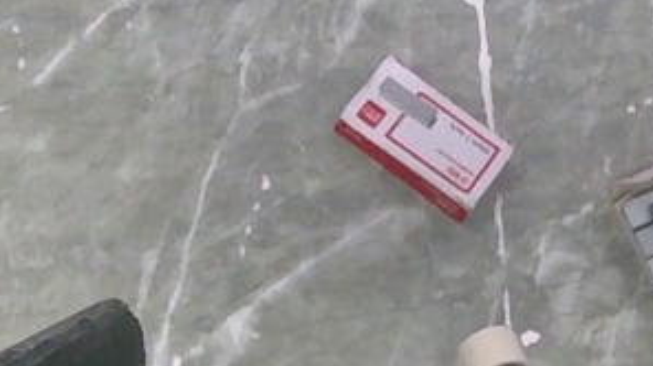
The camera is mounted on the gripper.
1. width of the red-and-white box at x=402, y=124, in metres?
0.040 metres wide.
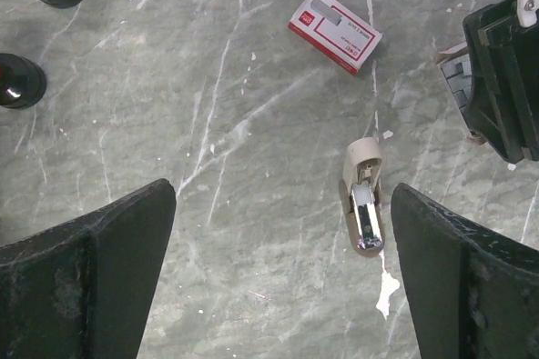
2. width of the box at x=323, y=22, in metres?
0.040 metres wide.
